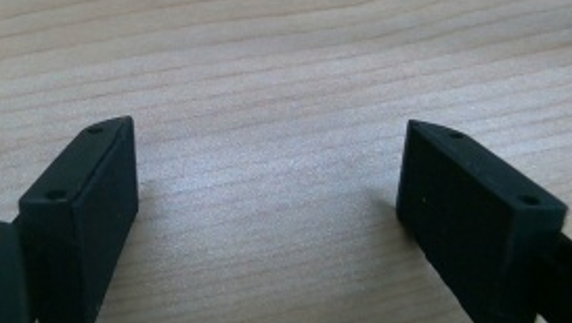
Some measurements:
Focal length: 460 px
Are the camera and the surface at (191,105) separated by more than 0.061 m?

Yes.

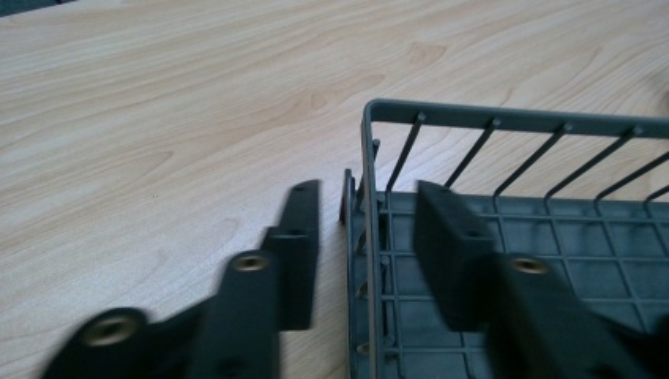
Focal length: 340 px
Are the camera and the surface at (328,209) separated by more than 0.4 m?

No.

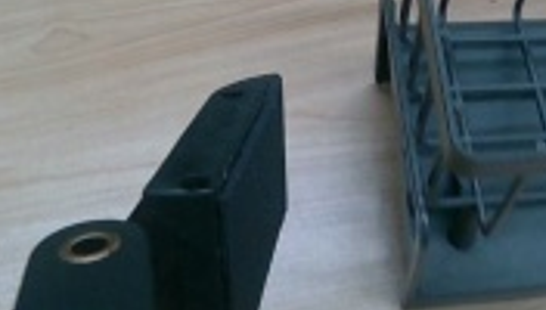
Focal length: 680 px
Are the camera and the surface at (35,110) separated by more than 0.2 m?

Yes.

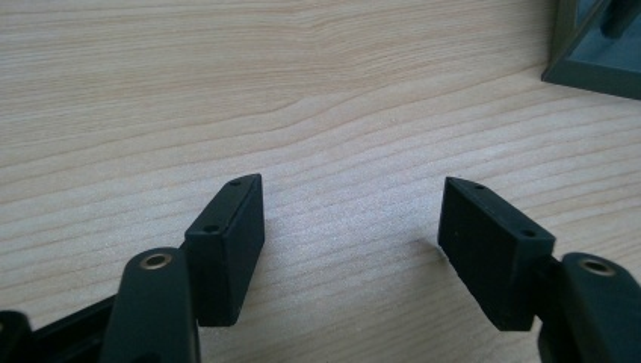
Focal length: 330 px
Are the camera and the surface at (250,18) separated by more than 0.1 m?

Yes.

